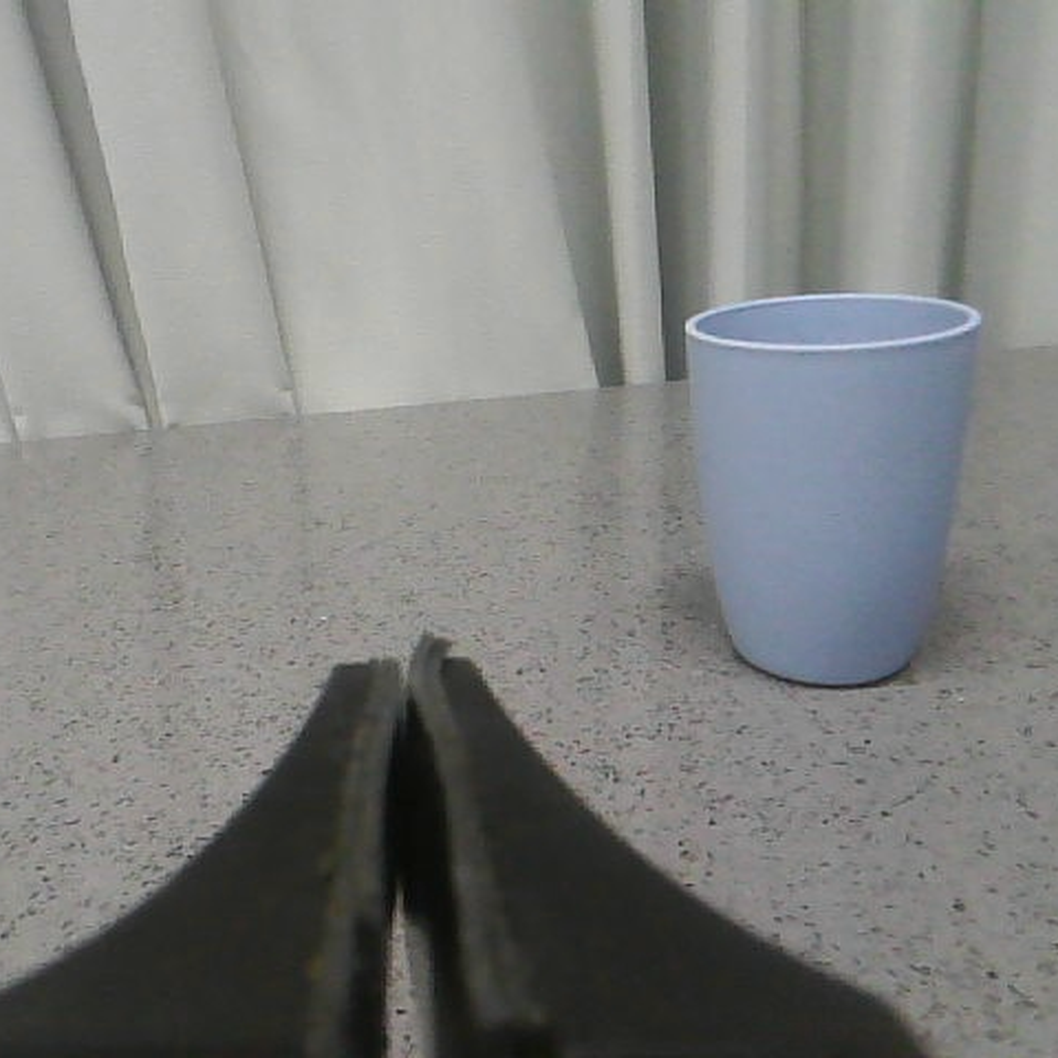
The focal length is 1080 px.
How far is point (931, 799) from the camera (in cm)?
26.9
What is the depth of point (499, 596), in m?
0.409
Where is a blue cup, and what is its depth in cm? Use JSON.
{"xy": [834, 488], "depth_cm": 29.3}
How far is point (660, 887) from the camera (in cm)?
7.2
